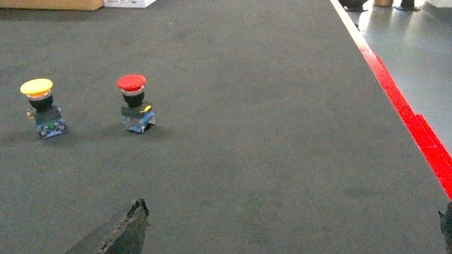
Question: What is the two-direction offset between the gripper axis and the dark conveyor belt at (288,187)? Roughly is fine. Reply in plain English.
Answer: To line the gripper up with the dark conveyor belt at (288,187) in its own frame, it should move 2 cm to the right and 21 cm down.

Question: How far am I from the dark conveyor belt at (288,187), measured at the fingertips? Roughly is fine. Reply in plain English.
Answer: Measured from the fingertips, the dark conveyor belt at (288,187) is 35 cm away.

